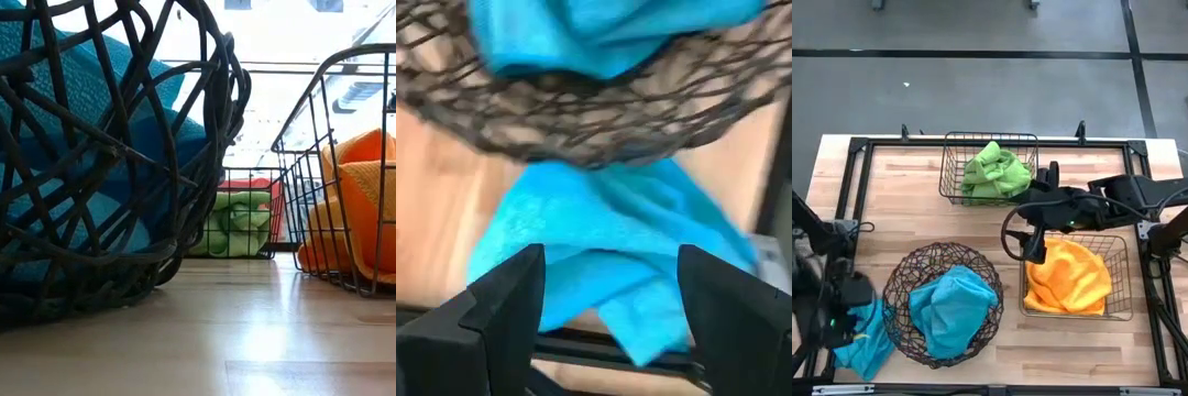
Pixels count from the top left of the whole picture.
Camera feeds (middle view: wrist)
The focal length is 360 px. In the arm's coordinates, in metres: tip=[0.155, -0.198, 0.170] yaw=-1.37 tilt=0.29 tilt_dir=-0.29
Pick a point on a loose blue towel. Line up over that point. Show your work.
Loose blue towel: pixel (603, 238)
Where the gripper would land: (571, 211)
Gap right in the picture ≈ 0.021 m
Gap up in the picture ≈ -0.018 m
Picture right, in the arm's axes = (cos(yaw), sin(yaw)) = (cos(-1.37), sin(-1.37)) = (0.199, -0.980)
Picture up, in the arm's axes = (-sin(yaw), cos(yaw)) = (0.980, 0.199)
Move = gap right * picture right + gap up * picture up = 0.021 * (0.199, -0.980) + (-0.018) * (0.980, 0.199) = (-0.013, -0.024) m
Target = tip + move = (0.155, -0.198) + (-0.013, -0.024) = (0.142, -0.222) m
Length of the move = sqrt((-0.013)^2 + (-0.024)^2) = 0.027 m
Lined up to begin with (within 0.02 m)? 0.027 >= 0.02, so no
